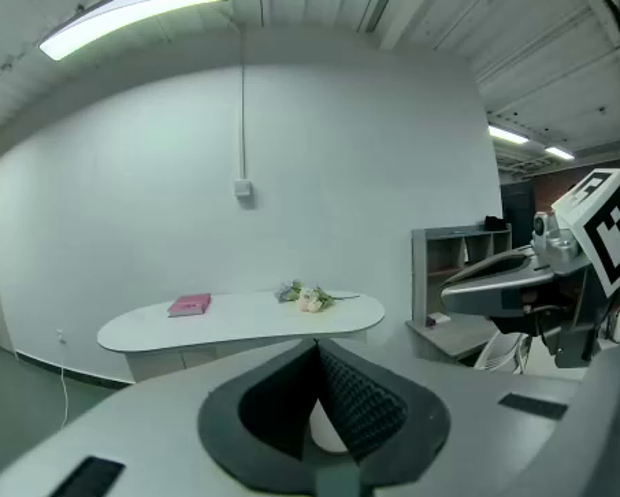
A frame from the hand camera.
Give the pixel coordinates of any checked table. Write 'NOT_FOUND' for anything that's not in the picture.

NOT_FOUND

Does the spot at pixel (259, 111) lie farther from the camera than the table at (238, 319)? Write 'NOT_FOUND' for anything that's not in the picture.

Yep.

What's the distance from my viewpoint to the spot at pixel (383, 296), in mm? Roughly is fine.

1210

